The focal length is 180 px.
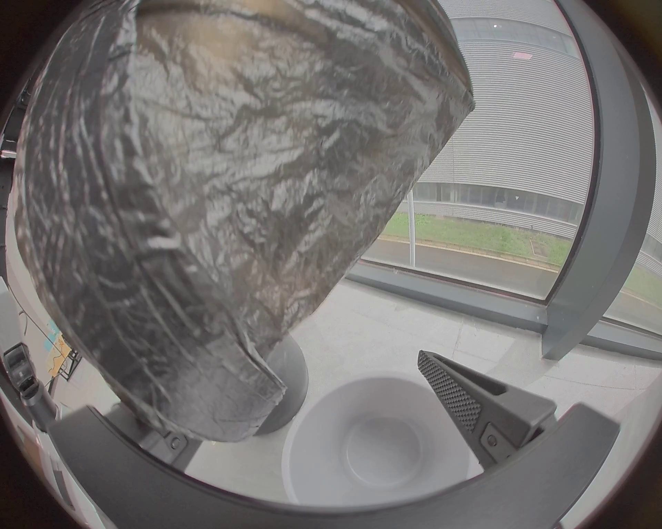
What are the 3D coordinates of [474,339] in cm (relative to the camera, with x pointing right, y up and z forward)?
(39.1, -20.0, 38.7)

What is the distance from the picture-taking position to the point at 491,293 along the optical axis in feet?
1.37

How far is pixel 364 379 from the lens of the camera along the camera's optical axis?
0.717 feet

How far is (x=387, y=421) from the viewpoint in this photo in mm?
298

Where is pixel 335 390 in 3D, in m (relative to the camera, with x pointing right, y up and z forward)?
(0.007, -0.169, 0.213)

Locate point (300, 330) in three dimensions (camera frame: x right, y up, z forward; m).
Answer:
(-0.105, -0.224, 0.598)

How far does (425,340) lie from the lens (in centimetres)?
44.1

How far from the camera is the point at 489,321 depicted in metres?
0.40

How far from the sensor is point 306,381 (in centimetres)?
42.0

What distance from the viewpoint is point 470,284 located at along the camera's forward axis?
1.521 ft

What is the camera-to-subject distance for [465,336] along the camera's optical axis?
402 mm

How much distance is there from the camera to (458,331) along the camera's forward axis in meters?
0.42
